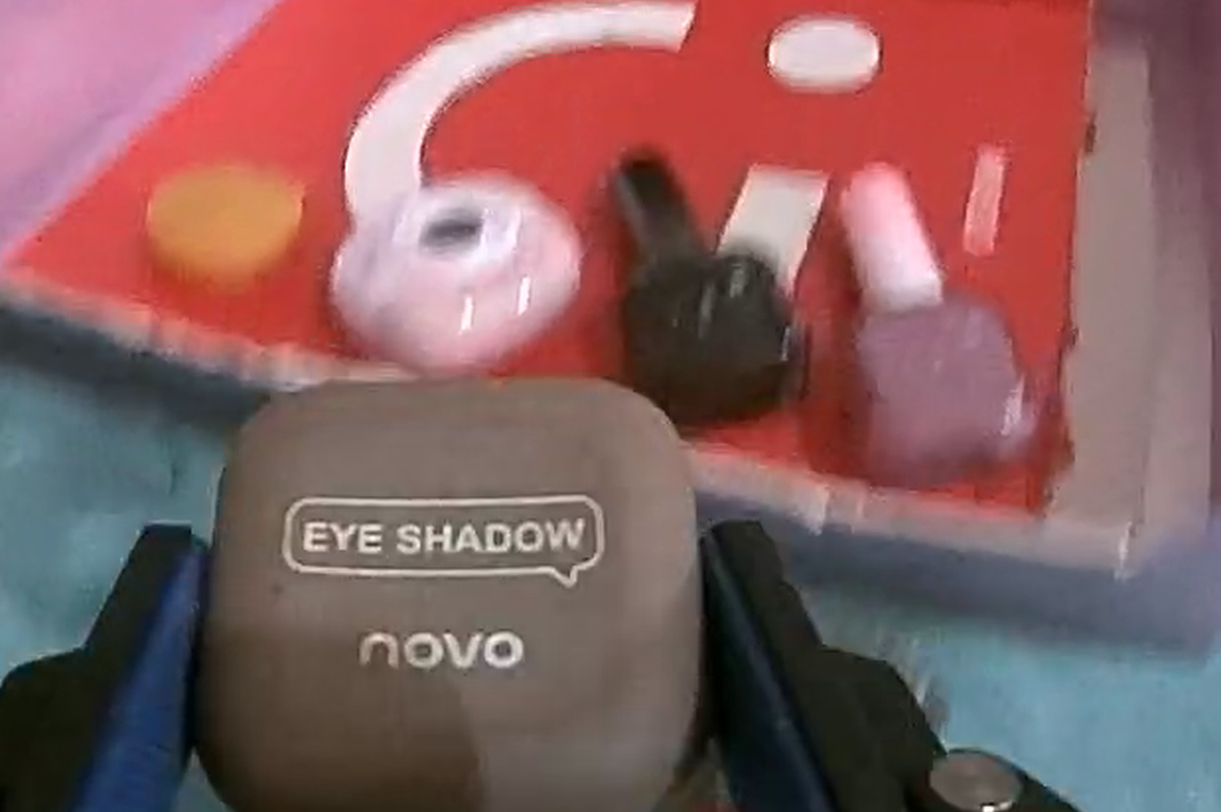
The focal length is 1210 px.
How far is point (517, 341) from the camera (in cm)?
24.9
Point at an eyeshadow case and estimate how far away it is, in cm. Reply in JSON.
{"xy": [454, 615], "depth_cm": 10.6}
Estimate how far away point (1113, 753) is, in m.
0.170
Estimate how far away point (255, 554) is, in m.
0.111
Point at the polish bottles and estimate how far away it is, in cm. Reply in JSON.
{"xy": [918, 359], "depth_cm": 21.8}
